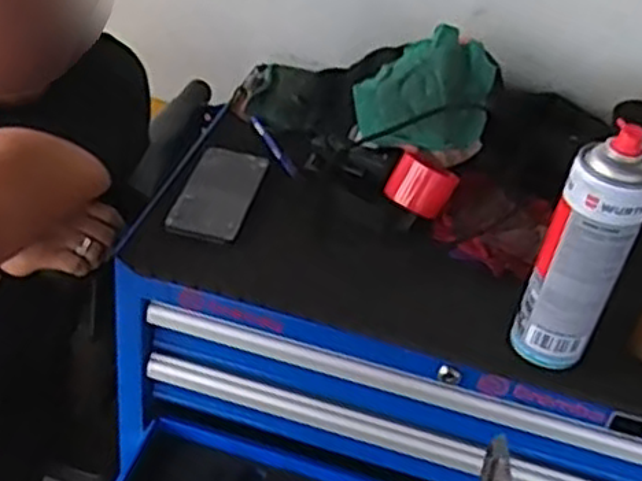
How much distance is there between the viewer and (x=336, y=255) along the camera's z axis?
0.864m

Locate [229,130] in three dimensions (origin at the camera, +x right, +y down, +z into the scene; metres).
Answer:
(-0.112, -0.133, 1.031)

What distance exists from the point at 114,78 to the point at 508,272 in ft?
1.606

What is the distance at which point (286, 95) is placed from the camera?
109.9 cm

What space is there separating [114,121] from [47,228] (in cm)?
19.6

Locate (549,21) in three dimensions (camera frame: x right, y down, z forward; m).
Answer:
(0.304, -0.292, 1.172)

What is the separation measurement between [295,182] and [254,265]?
0.454 ft

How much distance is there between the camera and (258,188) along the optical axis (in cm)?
93.4

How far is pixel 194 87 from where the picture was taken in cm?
121.0

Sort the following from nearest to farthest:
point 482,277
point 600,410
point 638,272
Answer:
point 600,410, point 482,277, point 638,272

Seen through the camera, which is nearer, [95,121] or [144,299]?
[144,299]

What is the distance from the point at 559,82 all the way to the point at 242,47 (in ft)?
1.495

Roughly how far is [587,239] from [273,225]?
13.05 inches

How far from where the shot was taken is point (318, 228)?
2.917 ft

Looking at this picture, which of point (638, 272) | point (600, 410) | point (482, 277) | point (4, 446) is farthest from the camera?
point (4, 446)

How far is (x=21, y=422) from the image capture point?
1149 millimetres

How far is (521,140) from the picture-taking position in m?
1.039

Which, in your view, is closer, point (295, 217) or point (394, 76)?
point (295, 217)

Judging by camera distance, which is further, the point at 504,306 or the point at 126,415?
the point at 126,415

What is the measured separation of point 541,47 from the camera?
1.180 m

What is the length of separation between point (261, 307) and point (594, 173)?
0.319 metres

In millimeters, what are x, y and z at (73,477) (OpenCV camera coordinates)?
(-368, 352, 1216)

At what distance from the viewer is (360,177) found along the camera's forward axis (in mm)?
934
